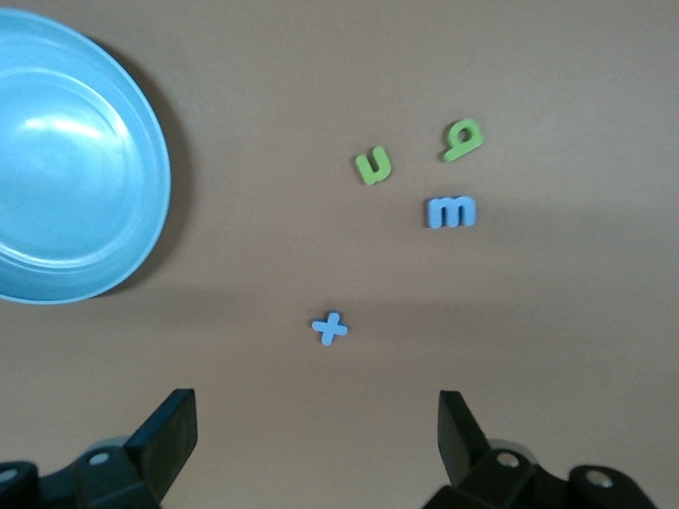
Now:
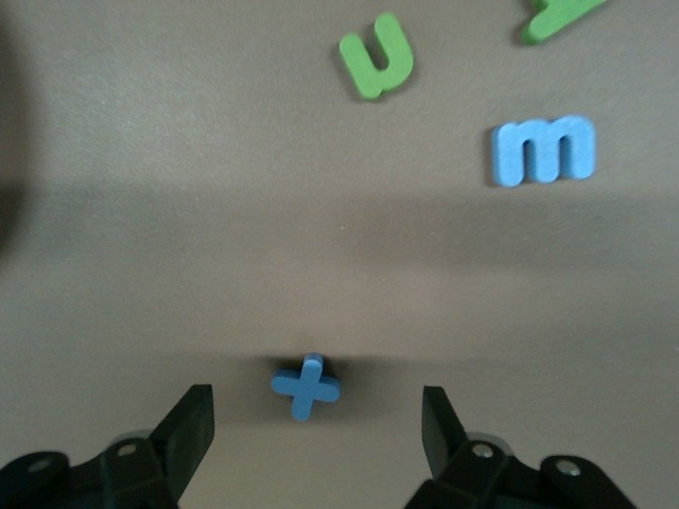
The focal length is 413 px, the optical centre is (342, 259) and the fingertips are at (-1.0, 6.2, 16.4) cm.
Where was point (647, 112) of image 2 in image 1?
[500, 195]
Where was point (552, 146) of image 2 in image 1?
[455, 210]
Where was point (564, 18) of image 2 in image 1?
[462, 152]
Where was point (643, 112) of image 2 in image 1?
[498, 195]
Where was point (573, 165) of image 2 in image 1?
[465, 219]
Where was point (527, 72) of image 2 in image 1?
[444, 174]
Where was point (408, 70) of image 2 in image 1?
[388, 173]
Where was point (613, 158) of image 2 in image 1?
[484, 216]
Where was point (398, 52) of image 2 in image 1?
[383, 164]
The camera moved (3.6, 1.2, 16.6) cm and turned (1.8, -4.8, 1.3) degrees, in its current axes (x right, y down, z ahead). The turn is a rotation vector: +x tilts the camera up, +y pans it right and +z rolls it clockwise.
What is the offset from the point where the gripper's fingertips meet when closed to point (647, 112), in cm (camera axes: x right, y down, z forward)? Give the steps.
Same point in image 1: (500, 195)
Lens distortion: small
Without the rotation = (500, 195) rotated by (-1.8, 4.8, -1.3) degrees = (539, 202)
Shift in x = 539 - 647 = -108 px
Pixels from centre = 539 - 342 = 197 px
Depth = (focal length * move right - pixels from centre * move ahead) / shift = (413 * 3.6 - 197 * 16.6) / (-108) = (1486.8 - 3270.2) / (-108) = -1783.4 / (-108) = 16.5 cm
Right of the camera = (x - centre x) * depth / focal length = (647 - 342) * 16.5 / 413 = 12.2 cm
Down from the camera = (y - centre y) * depth / focal length = (112 - 259) * 16.5 / 413 = -5.9 cm
Offset = (right, down, depth) - fingertips = (12.2, -5.9, 16.5) - (-1.0, 6.2, 16.4) = (13.2, -12.1, 0.1) cm
Between the fingers? no
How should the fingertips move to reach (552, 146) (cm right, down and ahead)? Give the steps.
Same point in image 1: (455, 210)
Lens distortion: small
Without the rotation = (455, 210) rotated by (-1.8, 4.8, -1.3) degrees = (492, 219)
Shift in y = 219 - 146 = 73 px
Pixels from centre = 219 - 259 = -40 px
Depth = (focal length * move down - pixels from centre * move ahead) / shift = (413 * 1.2 - (-40) * 16.6) / 73 = (495.6 - (-664)) / 73 = 1159.6 / 73 = 15.9 cm
Right of the camera = (x - centre x) * depth / focal length = (552 - 342) * 15.9 / 413 = 8.1 cm
Down from the camera = (y - centre y) * depth / focal length = (146 - 259) * 15.9 / 413 = -4.4 cm
Offset = (right, down, depth) - fingertips = (8.1, -4.4, 15.9) - (-1.0, 6.2, 16.4) = (9.1, -10.6, -0.5) cm
Between the fingers? no
